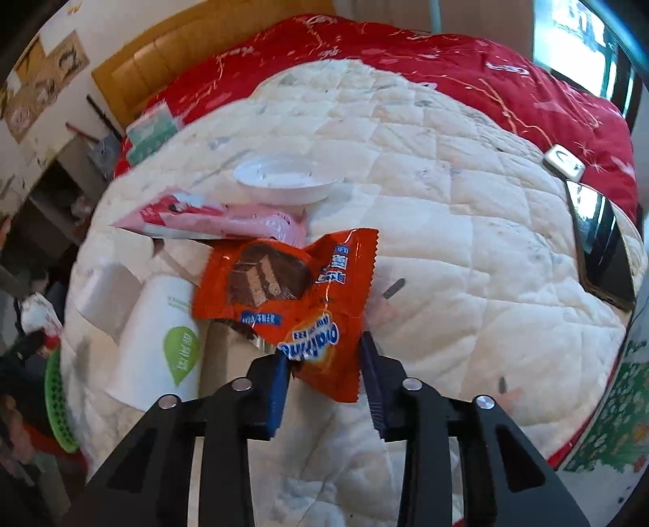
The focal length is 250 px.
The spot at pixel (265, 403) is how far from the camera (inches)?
2.8 inches.

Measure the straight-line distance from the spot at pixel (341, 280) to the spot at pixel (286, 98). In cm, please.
46.1 centimetres.

